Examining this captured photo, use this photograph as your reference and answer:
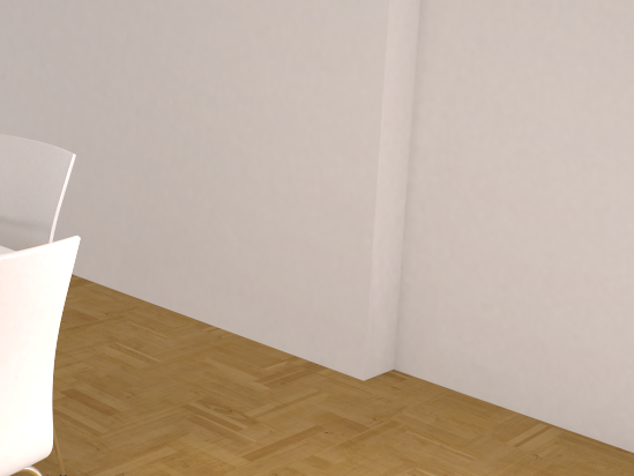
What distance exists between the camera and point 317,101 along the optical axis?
3.77 m

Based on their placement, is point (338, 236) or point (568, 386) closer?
point (568, 386)

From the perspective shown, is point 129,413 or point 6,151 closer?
point 6,151

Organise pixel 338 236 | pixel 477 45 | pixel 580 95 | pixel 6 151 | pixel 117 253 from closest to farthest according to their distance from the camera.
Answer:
pixel 6 151, pixel 580 95, pixel 477 45, pixel 338 236, pixel 117 253

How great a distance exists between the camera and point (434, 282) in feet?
12.3

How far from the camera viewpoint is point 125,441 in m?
3.21

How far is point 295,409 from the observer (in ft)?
11.5

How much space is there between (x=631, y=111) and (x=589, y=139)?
6.6 inches

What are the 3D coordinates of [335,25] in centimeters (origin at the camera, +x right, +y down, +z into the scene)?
(7, -77, 366)

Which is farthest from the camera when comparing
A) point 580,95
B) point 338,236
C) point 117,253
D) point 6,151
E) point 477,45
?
point 117,253

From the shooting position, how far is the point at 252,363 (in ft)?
12.9

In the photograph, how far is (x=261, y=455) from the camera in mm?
3165

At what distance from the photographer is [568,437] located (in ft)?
11.2

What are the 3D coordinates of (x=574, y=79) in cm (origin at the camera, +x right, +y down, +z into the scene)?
(83, -51, 327)

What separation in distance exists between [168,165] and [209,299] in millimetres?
600

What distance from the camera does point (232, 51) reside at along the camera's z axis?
4028 millimetres

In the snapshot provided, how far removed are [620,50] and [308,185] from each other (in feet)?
4.15

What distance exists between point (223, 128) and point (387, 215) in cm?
83

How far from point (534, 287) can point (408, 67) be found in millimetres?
893

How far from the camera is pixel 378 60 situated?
3.56 m

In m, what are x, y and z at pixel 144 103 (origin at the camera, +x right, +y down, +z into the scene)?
(-0.75, -0.58, 4.43)

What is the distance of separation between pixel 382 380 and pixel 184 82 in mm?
1480

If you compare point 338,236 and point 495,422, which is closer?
point 495,422
